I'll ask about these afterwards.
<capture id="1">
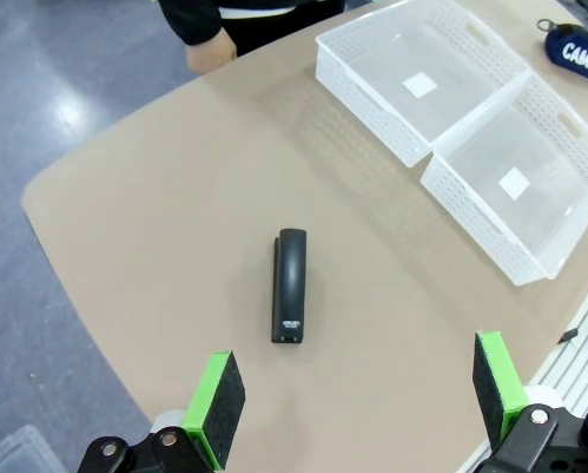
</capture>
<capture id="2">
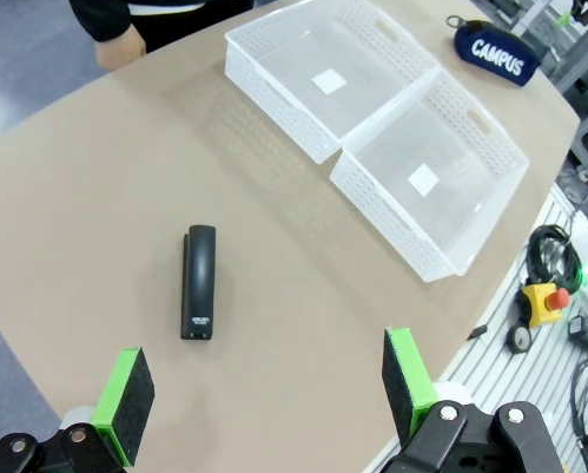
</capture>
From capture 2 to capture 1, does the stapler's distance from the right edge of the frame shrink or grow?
shrink
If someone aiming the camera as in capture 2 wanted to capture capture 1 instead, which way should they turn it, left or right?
left
